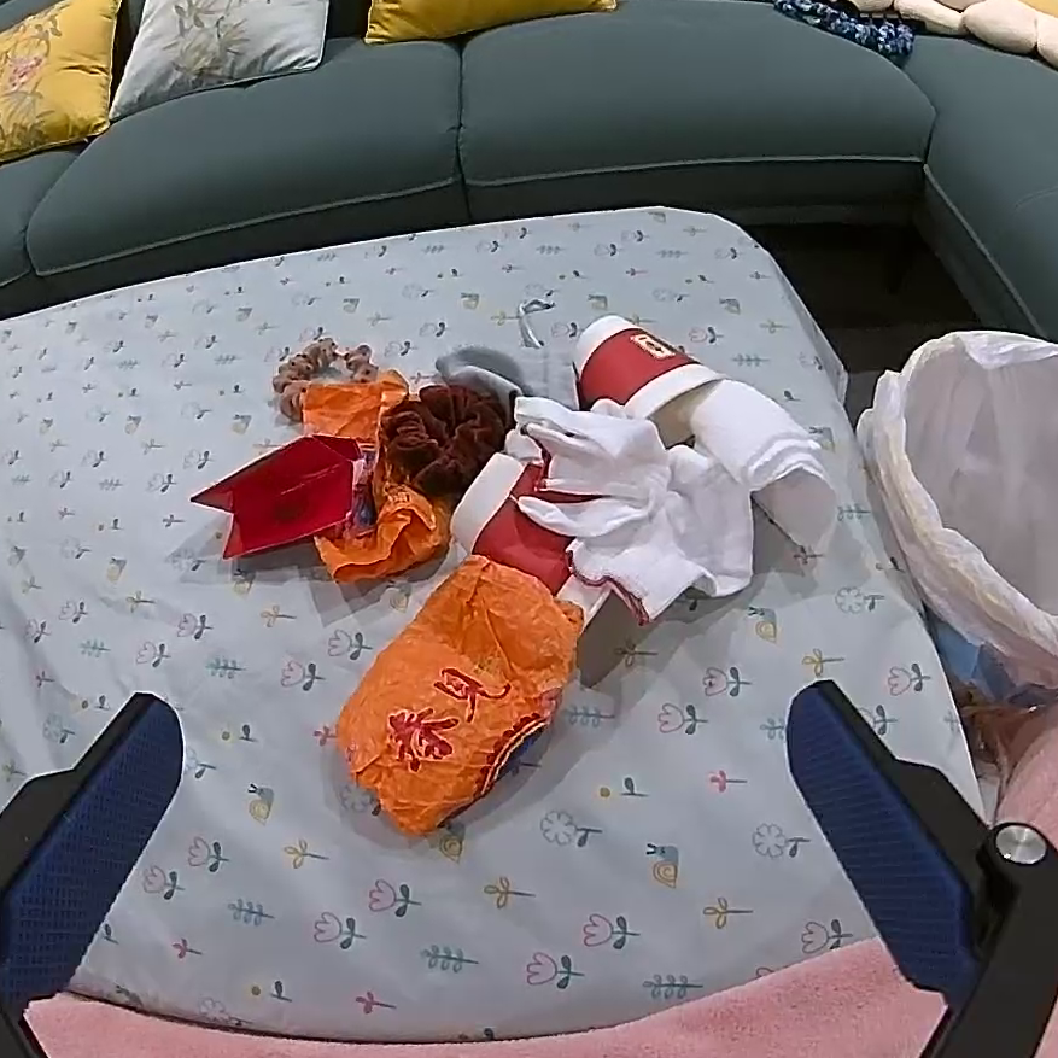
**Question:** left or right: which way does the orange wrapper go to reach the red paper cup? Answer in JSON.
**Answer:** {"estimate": "right"}

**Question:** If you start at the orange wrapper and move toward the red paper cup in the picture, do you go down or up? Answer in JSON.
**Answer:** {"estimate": "up"}

